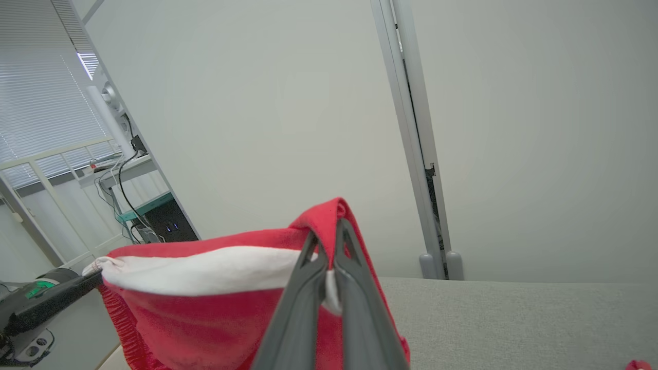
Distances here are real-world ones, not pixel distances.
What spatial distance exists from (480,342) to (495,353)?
0.020 meters

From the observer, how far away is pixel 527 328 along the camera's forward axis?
295 millimetres

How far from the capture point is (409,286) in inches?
16.99

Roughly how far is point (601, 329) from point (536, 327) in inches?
2.49

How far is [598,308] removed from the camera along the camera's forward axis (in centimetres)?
28.5

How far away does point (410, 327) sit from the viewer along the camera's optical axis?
1.143ft

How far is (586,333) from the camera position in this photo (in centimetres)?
26.4

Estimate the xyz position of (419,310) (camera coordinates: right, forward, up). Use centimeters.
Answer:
(13.5, 37.3, -18.8)

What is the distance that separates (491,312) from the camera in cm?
33.3

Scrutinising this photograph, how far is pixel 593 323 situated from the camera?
0.889ft

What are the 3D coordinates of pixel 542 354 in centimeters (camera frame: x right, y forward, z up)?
(23.1, 26.1, -18.5)

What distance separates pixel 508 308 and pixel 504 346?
64mm

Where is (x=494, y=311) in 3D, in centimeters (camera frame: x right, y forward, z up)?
(22.2, 33.3, -17.1)

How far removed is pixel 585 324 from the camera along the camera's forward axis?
0.898 ft

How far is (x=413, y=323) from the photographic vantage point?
13.93 inches
